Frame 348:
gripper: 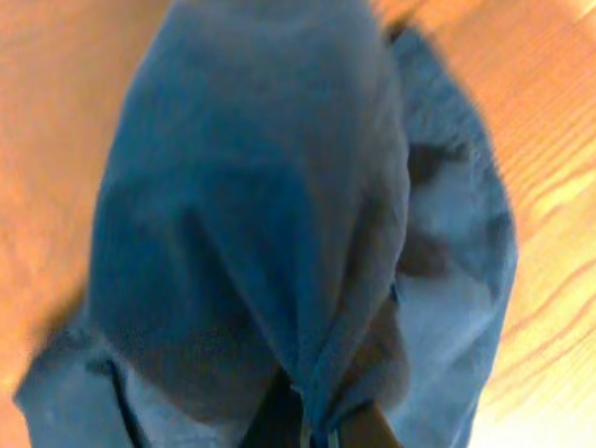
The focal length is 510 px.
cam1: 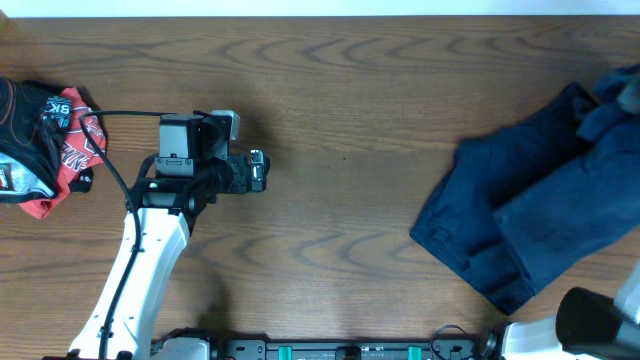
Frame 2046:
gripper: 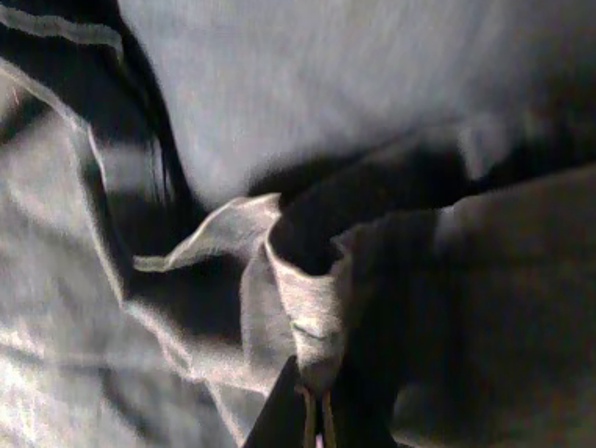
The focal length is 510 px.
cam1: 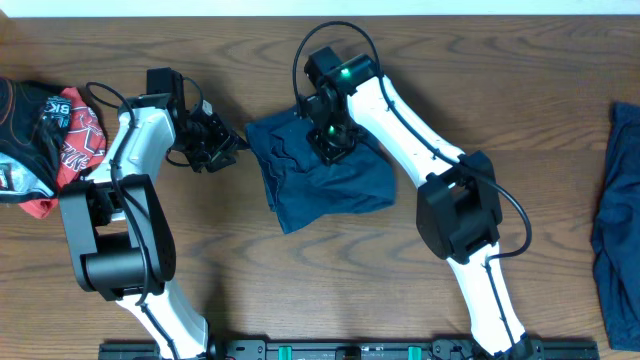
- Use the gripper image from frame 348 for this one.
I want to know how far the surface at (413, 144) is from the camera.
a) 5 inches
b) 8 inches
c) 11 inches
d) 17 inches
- d
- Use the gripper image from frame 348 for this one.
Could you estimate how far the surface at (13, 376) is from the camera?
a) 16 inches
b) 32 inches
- a
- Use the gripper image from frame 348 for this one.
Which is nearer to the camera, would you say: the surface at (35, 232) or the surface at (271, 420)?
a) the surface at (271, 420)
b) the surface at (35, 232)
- a
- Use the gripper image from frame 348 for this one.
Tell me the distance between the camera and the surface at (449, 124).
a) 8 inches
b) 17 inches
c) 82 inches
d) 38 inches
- b
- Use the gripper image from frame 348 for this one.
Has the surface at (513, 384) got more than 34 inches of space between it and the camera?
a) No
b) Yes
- a
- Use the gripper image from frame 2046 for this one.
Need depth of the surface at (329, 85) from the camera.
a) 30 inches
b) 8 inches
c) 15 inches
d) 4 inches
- d
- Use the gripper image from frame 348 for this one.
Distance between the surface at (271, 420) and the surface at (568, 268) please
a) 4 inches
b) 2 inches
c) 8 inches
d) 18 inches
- d
